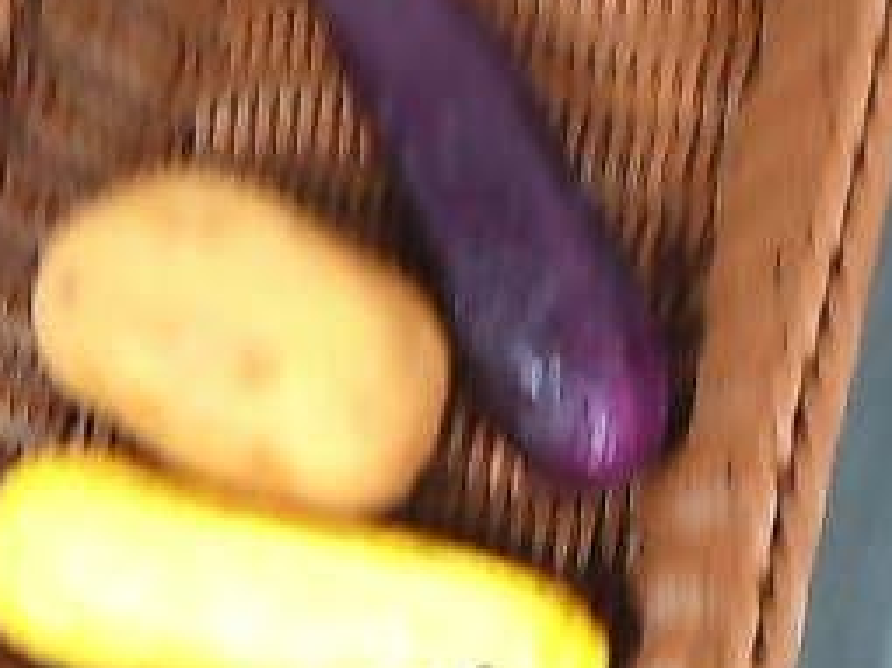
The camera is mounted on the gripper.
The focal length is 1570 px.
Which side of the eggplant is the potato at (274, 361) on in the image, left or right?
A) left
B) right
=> A
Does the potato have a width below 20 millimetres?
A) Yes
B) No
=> B
